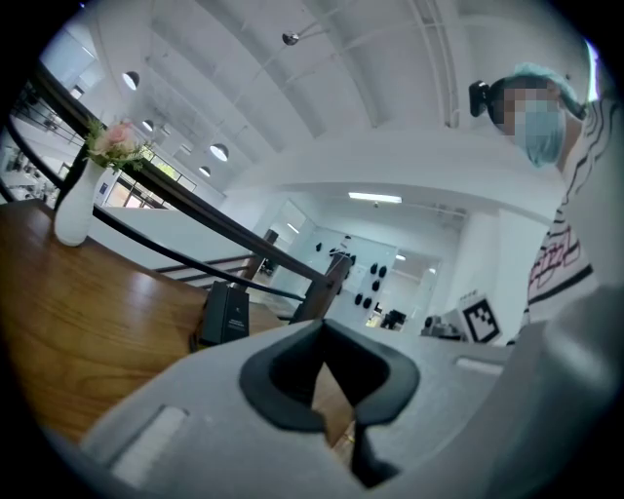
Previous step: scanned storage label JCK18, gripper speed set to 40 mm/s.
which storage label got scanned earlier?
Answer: The scanned storage label was JCK18.
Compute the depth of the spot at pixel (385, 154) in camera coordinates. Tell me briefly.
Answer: Somewhere near 1.86 m.
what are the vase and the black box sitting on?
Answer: A brown wooden tabletop
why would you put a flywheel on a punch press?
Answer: It stores rotational energy between strokes and releases it during the punch, so a smaller motor can do the job.
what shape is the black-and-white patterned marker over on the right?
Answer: Roughly square
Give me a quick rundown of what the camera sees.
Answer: It's a fisheye view of a bright white interior with hanging lamps and a dark railing. A white vase with pink flowers and a small black box sit on the left, with the pale gripper and its black jaw pads in front. A person in a face mask and hair cover is on the right.
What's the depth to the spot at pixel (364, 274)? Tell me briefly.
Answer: Depth: 3.56 m.
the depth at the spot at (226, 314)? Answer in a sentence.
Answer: Its depth is about 0.34 m.
